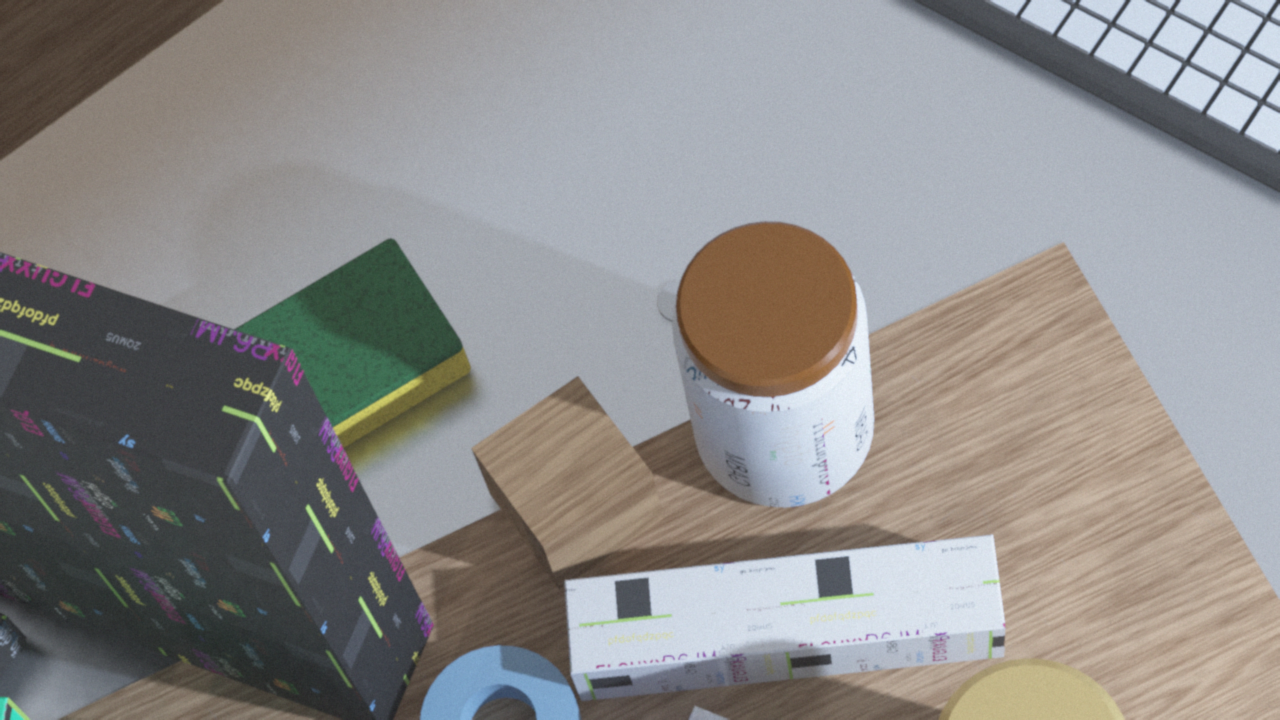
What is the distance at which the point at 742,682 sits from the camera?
4.029 feet

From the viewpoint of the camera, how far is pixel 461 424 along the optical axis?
4.240ft

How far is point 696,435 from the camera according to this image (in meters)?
1.243

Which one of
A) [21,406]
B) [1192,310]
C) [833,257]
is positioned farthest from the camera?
[1192,310]

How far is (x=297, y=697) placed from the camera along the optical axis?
1.236 meters

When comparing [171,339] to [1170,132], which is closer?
[171,339]

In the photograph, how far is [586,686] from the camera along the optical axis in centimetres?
121.7

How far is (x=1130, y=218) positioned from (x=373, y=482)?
35.2 cm

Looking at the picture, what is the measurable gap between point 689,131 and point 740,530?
0.640 feet

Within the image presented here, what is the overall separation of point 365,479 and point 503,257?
120 millimetres

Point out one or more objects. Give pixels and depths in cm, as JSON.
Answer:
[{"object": "block", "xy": [569, 482], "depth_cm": 121.6}, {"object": "jar", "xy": [775, 363], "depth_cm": 114.3}]

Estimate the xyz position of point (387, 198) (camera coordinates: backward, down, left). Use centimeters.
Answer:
(-134.1, -7.3, 11.5)

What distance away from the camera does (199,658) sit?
124.0 centimetres

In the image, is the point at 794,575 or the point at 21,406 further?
the point at 794,575

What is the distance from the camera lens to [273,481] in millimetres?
1010

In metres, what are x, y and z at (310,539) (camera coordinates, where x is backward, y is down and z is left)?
(-1.066, 0.065, 0.119)

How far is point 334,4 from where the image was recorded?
4.543ft

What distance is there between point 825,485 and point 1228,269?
0.673ft
